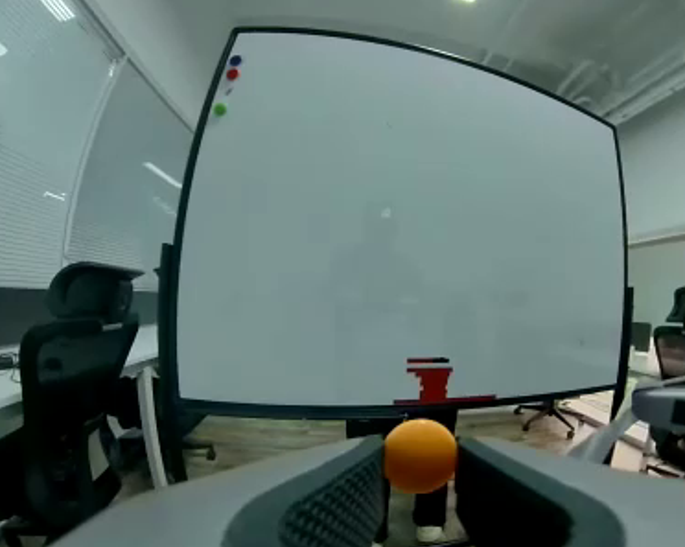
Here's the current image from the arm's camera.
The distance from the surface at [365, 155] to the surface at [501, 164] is 336 mm.
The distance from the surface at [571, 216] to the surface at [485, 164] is 294 mm.
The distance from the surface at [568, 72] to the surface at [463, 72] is 2859 mm.
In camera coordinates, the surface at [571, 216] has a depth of 585 mm.
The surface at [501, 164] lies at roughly 593 mm from the camera.
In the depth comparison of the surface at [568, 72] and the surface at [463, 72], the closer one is the surface at [463, 72].
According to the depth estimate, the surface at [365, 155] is 588 mm from the camera.
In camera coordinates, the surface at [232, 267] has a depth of 564 mm.
